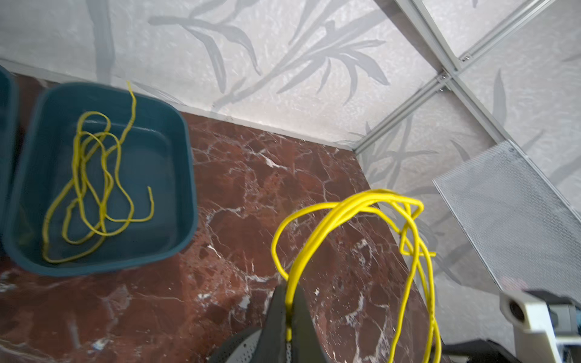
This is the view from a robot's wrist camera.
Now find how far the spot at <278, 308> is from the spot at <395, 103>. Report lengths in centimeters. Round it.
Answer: About 80 centimeters, straight-line.
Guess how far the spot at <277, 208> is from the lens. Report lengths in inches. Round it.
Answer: I'd say 18 inches.
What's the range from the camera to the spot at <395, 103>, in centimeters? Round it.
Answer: Around 72 centimeters.
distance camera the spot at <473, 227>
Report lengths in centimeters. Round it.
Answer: Estimated at 59 centimeters.
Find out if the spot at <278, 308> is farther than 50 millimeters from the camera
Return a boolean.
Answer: true
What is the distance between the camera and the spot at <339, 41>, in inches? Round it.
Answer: 18 inches or so.
